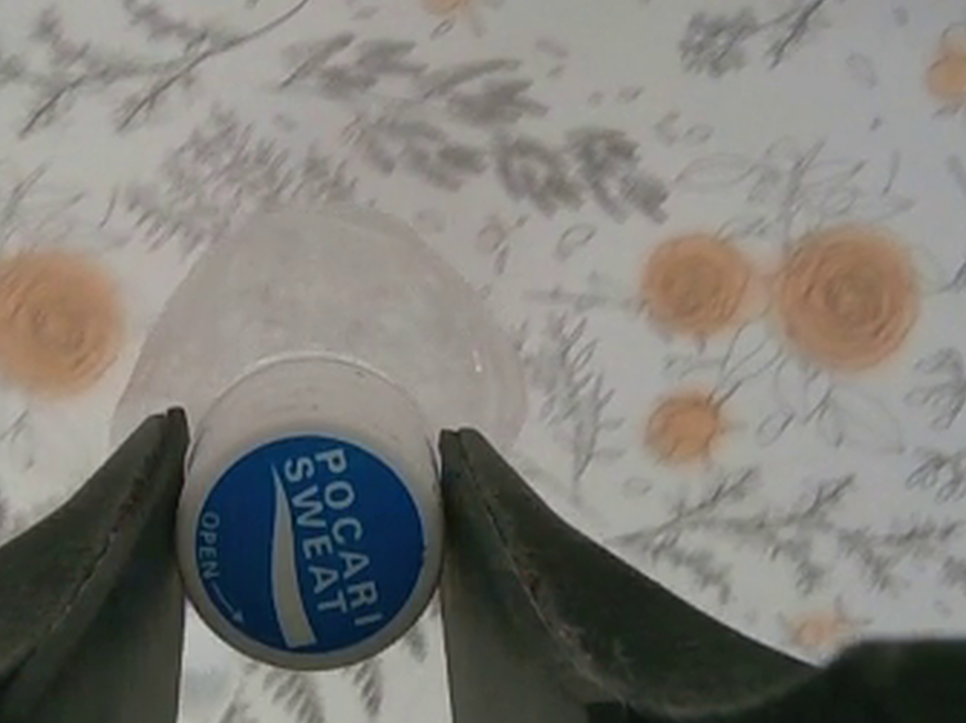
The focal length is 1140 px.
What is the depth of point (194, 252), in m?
0.308
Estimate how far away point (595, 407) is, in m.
0.308
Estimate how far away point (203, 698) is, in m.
0.313
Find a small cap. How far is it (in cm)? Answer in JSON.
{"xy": [309, 508], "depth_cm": 11.6}
